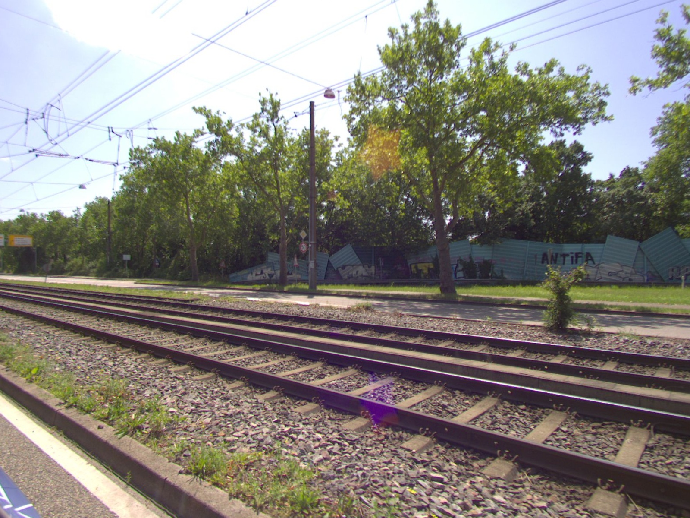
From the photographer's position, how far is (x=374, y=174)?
78.2ft

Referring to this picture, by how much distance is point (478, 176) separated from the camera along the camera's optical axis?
23.7 meters

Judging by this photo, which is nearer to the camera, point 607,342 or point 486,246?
point 607,342

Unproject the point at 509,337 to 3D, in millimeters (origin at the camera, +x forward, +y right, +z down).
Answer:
(9111, 3419, 1594)

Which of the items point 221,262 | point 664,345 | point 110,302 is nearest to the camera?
point 664,345

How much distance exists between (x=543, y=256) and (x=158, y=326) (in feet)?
129

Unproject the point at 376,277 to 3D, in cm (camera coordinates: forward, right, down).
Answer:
(4607, 329, 190)

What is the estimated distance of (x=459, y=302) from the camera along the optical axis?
1887 cm

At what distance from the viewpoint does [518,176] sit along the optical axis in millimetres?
20220

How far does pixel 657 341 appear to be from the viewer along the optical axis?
817 cm

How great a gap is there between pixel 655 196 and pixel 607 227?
4549 mm

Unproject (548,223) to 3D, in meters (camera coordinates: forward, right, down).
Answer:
(46.11, 21.35, -3.62)

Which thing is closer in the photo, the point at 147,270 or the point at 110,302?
the point at 110,302

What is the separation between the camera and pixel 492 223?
143 feet

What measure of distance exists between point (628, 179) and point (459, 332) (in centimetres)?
4468

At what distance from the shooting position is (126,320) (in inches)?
496

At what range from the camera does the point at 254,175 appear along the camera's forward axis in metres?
27.5

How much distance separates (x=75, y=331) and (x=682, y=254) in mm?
46428

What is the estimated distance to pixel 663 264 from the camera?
39381 mm

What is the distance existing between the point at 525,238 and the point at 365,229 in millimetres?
16284

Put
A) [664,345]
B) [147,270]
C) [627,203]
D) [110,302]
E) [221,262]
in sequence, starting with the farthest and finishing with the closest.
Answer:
[147,270] → [221,262] → [627,203] → [110,302] → [664,345]

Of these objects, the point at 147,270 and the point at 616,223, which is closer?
the point at 616,223

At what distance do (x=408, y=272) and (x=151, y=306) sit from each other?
31779 millimetres
